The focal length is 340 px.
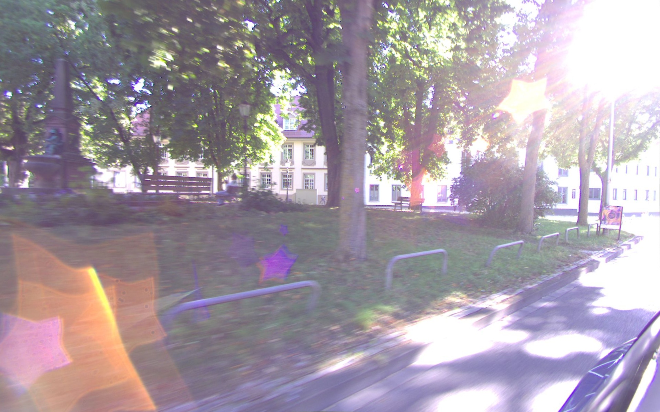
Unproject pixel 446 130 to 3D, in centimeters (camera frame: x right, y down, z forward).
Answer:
(889, -506, 2515)

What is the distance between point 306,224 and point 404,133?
18.6 m

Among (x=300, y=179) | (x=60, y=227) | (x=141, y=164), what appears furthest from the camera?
(x=300, y=179)

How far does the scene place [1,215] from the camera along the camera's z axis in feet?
17.8

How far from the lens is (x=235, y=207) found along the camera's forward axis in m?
9.37

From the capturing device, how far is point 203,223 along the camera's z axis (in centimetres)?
690

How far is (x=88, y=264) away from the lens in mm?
4356

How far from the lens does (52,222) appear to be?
5701 mm

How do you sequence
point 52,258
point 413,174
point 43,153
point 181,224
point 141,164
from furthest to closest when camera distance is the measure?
1. point 413,174
2. point 141,164
3. point 43,153
4. point 181,224
5. point 52,258

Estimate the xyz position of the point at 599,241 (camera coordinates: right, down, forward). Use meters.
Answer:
(8.78, 1.23, 10.94)

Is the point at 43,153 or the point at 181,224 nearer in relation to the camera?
the point at 181,224

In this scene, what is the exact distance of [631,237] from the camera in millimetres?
13147

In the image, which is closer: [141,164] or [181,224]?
[181,224]

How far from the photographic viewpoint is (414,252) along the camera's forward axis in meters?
7.09

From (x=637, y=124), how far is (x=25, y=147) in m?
44.9

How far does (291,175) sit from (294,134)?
4.55 m

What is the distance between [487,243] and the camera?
9341 mm

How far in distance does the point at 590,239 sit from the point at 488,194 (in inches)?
135

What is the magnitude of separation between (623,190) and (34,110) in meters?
51.6

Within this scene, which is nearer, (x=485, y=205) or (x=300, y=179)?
(x=485, y=205)

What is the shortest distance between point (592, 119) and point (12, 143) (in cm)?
3801

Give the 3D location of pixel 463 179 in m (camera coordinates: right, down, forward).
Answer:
(5.79, -0.92, 14.29)

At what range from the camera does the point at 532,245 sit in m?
9.22
